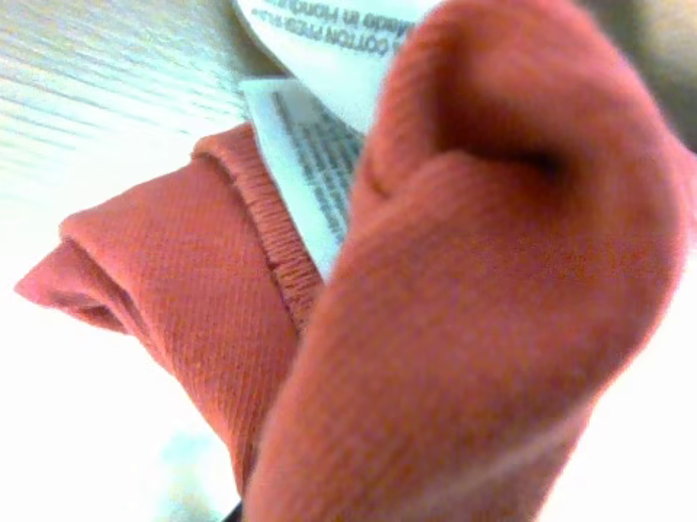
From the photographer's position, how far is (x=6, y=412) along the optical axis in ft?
0.56

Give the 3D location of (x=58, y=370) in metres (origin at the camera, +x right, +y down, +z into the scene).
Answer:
(-0.101, 0.038, 0.165)

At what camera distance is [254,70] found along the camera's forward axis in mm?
126

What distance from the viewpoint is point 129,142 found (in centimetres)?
13.2

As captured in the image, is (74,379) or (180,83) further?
(74,379)

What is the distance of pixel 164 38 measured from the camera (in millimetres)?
121

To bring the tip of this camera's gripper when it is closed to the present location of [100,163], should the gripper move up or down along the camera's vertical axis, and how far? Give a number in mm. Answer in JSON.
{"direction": "up", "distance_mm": 62}

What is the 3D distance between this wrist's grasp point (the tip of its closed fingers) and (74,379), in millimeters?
122

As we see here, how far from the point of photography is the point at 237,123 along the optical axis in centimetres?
13.3

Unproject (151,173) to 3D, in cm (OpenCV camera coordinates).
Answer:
(-5.7, -2.5, 13.7)

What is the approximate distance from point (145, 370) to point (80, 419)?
35mm

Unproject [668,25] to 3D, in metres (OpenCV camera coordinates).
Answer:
(0.090, -0.067, 0.130)

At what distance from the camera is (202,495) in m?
0.20

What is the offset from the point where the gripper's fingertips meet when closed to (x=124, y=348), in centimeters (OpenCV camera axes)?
(-7.8, -0.4, 6.8)

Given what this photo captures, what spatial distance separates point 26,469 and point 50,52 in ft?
0.51

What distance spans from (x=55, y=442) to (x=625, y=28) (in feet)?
0.78

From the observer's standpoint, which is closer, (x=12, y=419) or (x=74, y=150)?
(x=74, y=150)

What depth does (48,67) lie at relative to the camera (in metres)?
0.12

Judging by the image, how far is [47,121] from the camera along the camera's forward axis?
12.8 cm

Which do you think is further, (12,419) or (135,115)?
(12,419)

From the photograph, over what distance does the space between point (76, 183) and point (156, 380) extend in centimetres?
7.5

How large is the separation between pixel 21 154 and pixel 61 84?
2.4cm

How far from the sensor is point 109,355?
16.4 cm
